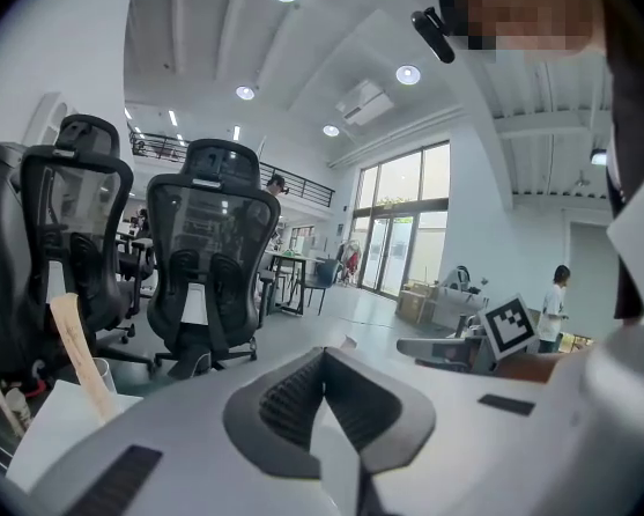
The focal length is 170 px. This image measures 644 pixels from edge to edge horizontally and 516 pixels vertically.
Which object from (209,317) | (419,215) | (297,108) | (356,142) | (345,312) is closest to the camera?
(209,317)

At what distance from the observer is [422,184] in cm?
402.0

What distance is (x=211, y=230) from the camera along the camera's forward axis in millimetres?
578

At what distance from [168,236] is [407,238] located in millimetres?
4709

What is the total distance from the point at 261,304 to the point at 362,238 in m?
4.95

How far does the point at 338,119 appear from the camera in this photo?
4757 mm

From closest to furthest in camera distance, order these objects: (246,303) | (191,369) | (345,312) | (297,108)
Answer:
(191,369), (246,303), (345,312), (297,108)

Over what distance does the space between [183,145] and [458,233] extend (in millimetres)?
7749

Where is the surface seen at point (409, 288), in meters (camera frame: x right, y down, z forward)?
(1.831, 0.633, 3.393)

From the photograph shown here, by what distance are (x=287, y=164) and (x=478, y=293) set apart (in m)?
6.46

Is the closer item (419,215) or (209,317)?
(209,317)

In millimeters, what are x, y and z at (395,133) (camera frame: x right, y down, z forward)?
(2059, -3470, 4089)

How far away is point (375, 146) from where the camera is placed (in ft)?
15.92

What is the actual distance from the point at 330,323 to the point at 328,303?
93.6cm

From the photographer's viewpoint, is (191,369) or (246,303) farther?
(246,303)

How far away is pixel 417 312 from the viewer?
9.177ft

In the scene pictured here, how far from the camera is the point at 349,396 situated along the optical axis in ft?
0.26

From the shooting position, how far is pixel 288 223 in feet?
22.85

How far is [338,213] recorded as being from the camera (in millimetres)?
6356

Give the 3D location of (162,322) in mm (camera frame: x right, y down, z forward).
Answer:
(-636, 253, 525)

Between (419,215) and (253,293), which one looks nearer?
(253,293)

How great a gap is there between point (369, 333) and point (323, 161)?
20.801 feet

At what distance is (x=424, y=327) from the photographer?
101.71 inches
